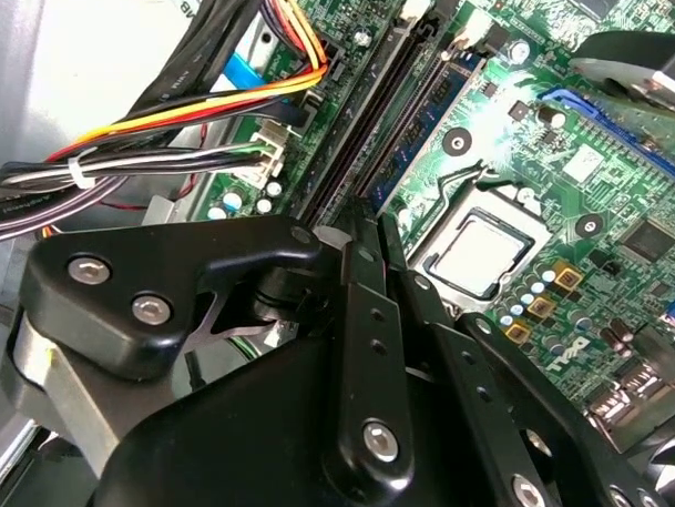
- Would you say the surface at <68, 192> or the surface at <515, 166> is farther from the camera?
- The surface at <515, 166>.
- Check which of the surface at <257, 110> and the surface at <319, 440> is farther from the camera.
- The surface at <257, 110>.
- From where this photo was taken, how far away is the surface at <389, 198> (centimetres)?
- 18.8 cm.
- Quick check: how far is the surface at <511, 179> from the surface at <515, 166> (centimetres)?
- 0.5 cm.
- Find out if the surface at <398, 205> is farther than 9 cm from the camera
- Yes.
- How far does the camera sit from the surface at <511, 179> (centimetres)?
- 18.8 cm.
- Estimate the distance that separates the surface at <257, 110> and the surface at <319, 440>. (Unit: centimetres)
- 9.9 cm.
